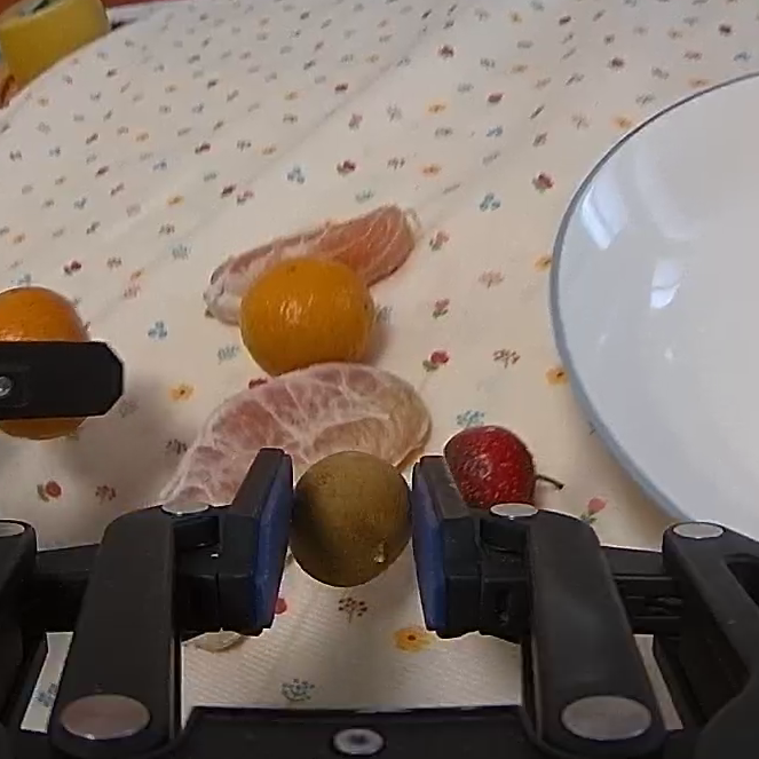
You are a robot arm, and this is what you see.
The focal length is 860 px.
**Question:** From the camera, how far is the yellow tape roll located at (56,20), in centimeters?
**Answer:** about 52.8 centimeters

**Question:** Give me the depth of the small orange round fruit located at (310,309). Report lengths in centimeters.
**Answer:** about 23.9 centimeters

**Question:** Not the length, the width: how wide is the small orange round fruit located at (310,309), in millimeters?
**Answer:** about 39 millimeters

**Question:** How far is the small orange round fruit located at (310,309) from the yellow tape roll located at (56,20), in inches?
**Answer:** about 15.3 inches

